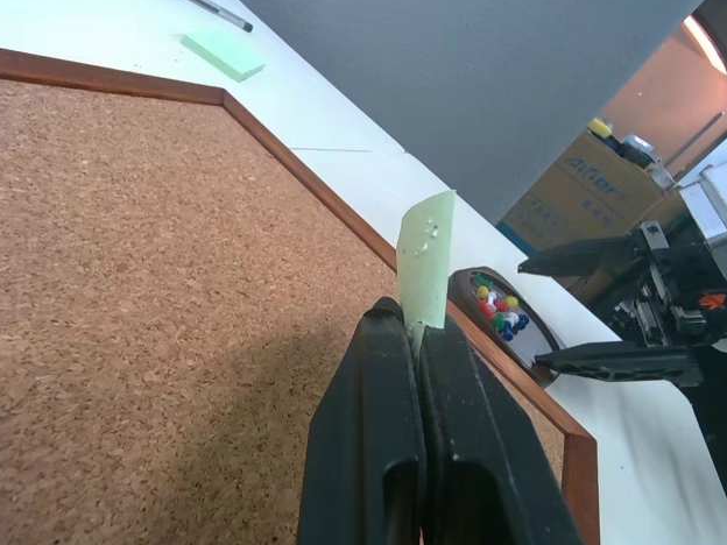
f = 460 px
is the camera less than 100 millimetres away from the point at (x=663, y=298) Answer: no
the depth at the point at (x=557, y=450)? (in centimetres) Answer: 21.0 centimetres
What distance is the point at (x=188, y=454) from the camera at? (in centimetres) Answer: 10.4 centimetres
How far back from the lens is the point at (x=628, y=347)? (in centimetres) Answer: 25.2 centimetres
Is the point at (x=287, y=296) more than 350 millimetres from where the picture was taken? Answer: no
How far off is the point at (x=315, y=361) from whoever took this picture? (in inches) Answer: 6.0 inches
